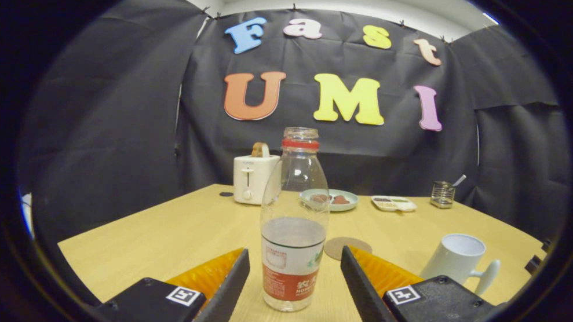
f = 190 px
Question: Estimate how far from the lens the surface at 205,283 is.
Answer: about 82 millimeters

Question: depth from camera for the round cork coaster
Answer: about 280 millimeters

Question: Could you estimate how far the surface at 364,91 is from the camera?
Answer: about 781 millimeters

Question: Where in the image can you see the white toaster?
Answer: 254,176

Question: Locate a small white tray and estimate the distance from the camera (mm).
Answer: 393,203, 517 millimeters

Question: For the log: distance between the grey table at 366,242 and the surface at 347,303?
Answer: grey table not found

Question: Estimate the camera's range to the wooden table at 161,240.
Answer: about 269 millimeters

